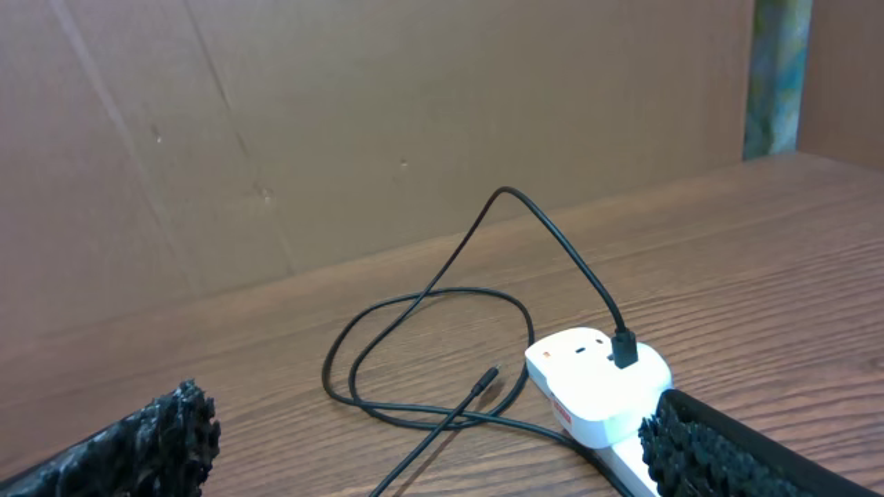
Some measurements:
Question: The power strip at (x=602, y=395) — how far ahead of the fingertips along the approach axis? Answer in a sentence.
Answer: Ignoring sideways offset, the power strip at (x=602, y=395) is ahead of the fingertips along the gripper's pointing direction by 12.5 cm.

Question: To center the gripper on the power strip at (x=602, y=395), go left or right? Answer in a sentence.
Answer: To line up with the power strip at (x=602, y=395), the gripper must shift right.

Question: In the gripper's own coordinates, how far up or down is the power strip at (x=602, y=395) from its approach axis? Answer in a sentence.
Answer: The TCP, moving up or down in the gripper's own frame to center on the power strip at (x=602, y=395), needs to go 11.2 cm down.

